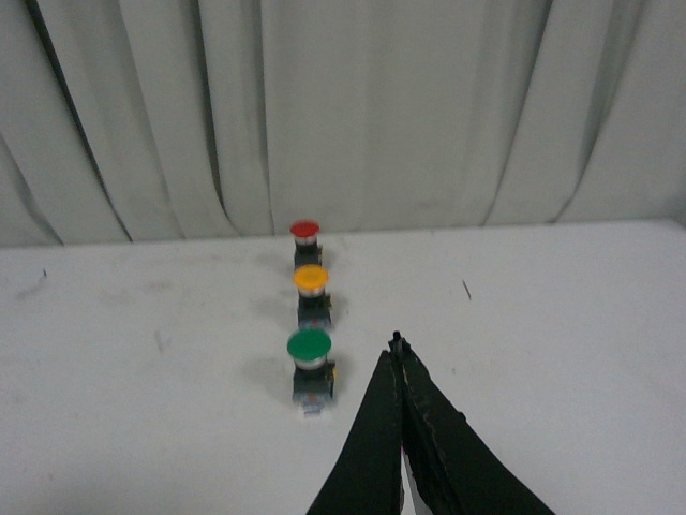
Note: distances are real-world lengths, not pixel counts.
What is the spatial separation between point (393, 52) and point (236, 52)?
0.616 ft

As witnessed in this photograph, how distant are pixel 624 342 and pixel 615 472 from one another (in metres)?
0.17

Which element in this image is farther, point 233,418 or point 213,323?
point 213,323

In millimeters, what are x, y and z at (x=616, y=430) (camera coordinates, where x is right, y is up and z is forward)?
(239, -147, 370)

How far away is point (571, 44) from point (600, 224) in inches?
12.22

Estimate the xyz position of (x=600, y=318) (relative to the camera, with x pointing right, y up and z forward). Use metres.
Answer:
(0.302, -0.065, 0.497)

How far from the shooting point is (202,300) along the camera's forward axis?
549mm

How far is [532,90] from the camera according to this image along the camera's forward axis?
0.54 meters

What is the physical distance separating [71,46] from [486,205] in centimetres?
58.3

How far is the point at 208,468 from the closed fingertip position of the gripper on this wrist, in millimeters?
314

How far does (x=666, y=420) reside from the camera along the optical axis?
378mm

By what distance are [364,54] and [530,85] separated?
0.694 feet

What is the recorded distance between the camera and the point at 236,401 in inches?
16.07

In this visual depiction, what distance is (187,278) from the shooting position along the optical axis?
593 millimetres

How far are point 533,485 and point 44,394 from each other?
18.05 inches

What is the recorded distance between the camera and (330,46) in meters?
0.51

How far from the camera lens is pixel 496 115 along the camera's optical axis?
22.34 inches

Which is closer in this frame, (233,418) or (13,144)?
(233,418)

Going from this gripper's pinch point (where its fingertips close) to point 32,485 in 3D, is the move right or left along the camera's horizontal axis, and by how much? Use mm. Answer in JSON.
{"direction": "left", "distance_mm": 259}

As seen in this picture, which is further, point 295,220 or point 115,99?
point 295,220

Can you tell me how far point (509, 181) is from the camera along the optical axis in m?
0.62

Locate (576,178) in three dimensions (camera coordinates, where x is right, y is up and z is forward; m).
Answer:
(0.344, 0.125, 0.627)

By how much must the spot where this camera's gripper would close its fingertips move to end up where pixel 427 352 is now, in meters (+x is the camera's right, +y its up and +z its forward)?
(0.082, -0.074, 0.357)

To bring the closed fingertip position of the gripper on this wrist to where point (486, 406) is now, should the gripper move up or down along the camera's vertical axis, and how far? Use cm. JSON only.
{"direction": "down", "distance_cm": 11.1}

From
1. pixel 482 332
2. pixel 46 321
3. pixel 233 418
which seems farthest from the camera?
pixel 46 321

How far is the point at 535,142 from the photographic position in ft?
1.90

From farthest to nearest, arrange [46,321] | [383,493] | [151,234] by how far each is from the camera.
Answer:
[151,234], [46,321], [383,493]
